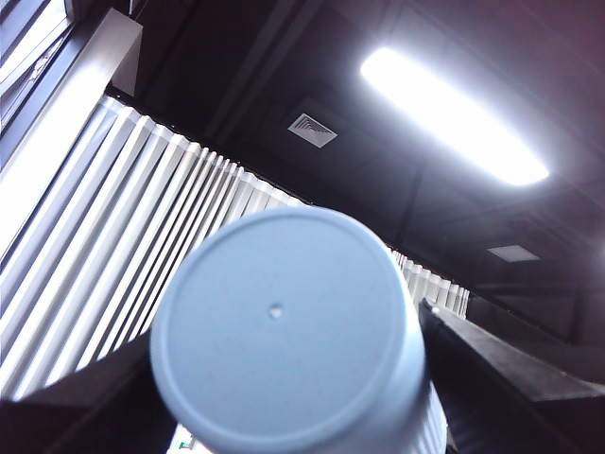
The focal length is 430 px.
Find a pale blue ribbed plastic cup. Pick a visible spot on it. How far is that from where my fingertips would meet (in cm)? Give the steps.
Where the fingertips would meet: pixel (309, 314), depth: about 13.3 cm
Pale blue ribbed plastic cup: pixel (285, 325), depth: about 8.9 cm
Ahead = object depth - fingertip depth = 8.9 - 13.3 = -4.4 cm
Right of the fingertips: about -0.5 cm
Down from the fingertips: about -0.7 cm
Straight-line distance = sqrt(ahead^2 + right^2 + down^2) = sqrt((-4.4)^2 + (-0.5)^2 + (-0.7)^2) = 4.5 cm
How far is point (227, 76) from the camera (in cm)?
294.5
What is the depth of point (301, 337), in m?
0.087
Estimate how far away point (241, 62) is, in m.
2.818
